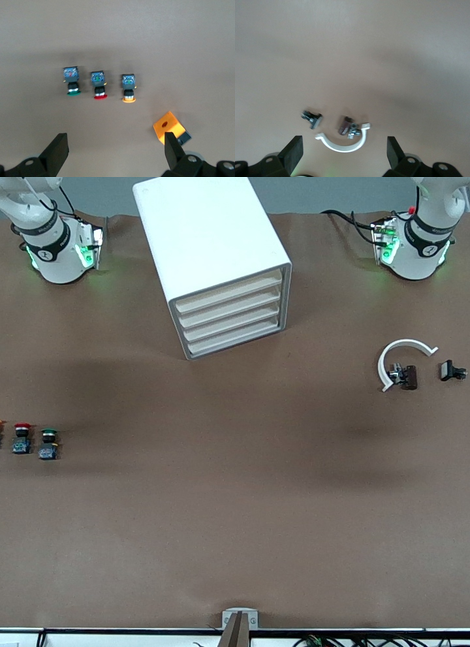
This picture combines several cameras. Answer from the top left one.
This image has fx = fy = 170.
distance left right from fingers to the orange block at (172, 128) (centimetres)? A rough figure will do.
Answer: 14 to the right
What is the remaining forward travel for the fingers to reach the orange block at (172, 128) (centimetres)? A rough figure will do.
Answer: 27
